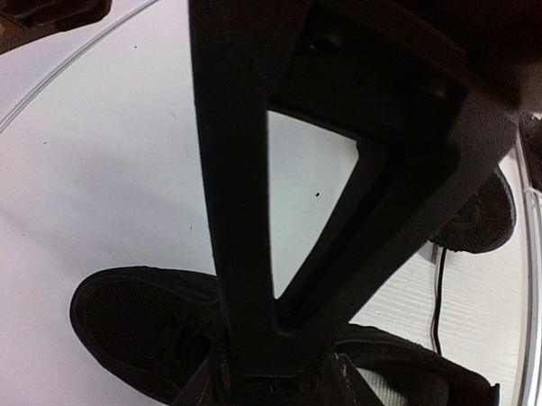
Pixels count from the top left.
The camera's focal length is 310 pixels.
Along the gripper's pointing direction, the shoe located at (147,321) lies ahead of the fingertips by 2.0 inches.
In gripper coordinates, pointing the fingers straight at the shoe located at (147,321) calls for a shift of 3.0 inches to the left and 1.5 inches down.
